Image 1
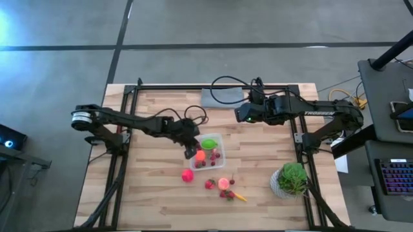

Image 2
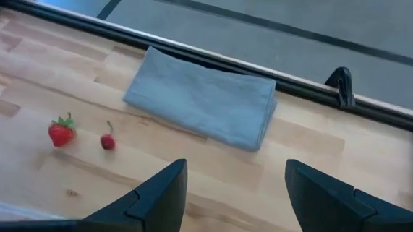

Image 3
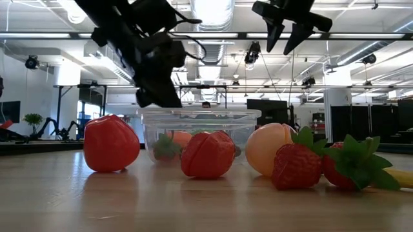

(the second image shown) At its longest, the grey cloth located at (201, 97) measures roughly 0.243 m.
